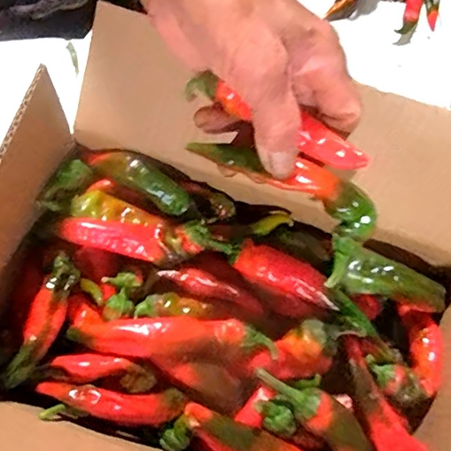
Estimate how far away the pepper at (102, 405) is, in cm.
31.2
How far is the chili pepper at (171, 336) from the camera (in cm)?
32.3
